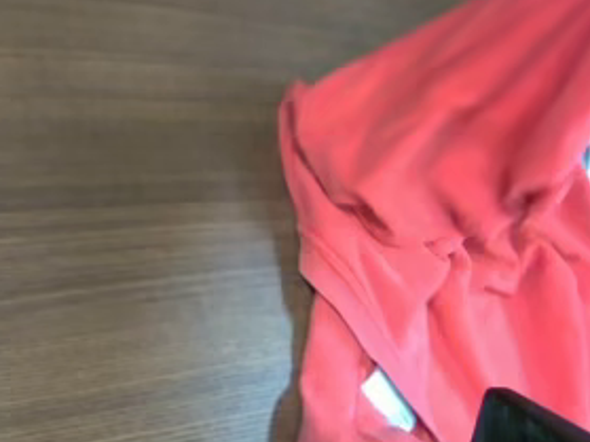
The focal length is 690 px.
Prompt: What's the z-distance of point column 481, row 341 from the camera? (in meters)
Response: 0.447

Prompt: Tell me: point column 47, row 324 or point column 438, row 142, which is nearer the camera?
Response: point column 47, row 324

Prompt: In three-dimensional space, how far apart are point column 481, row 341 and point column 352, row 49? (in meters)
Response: 0.214

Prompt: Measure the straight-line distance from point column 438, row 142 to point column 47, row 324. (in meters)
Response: 0.228

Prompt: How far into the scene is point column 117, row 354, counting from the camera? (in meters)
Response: 0.324

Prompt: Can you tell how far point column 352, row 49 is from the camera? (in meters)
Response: 0.506

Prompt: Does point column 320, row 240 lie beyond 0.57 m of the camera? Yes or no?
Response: No

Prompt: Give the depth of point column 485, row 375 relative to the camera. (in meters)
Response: 0.438

